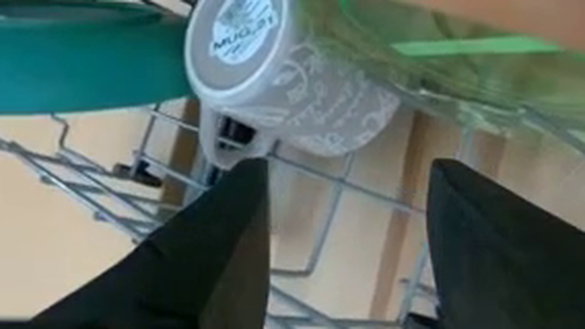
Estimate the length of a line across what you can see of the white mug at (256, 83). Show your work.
Real size: about 11.1 cm
Opposite edges: (191, 19), (331, 156)
Size in pixels = sqrt((331 - 191)^2 + (156 - 19)^2) = 196 px
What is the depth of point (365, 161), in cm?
44.2
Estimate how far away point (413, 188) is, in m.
0.415
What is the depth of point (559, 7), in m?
0.188
